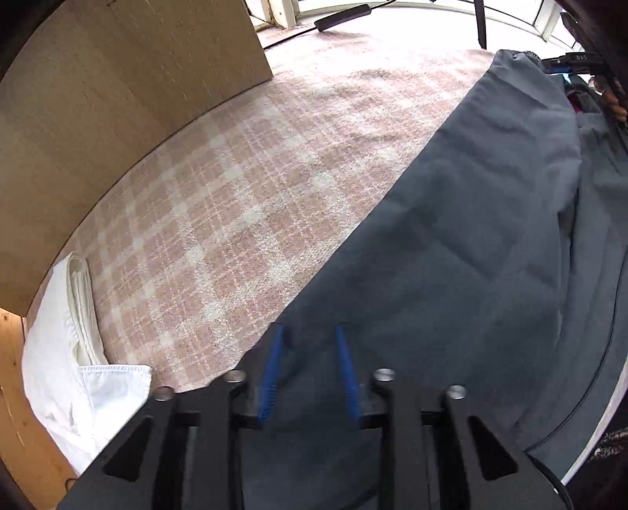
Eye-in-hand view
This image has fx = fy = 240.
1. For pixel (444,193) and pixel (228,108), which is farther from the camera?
pixel (228,108)
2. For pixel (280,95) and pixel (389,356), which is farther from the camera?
pixel (280,95)
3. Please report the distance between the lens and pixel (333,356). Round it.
11 centimetres
